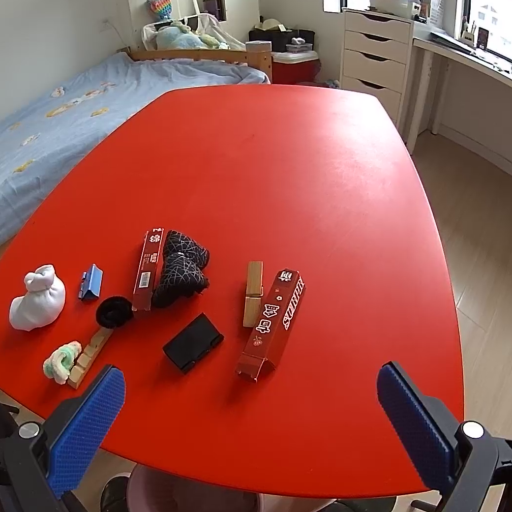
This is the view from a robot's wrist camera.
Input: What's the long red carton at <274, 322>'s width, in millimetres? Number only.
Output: 25
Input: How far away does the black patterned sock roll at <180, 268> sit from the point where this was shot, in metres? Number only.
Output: 0.224
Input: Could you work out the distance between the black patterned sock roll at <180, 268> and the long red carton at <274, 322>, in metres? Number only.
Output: 0.080
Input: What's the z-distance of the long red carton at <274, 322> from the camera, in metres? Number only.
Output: 0.213
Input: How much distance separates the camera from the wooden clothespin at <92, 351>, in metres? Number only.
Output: 0.217
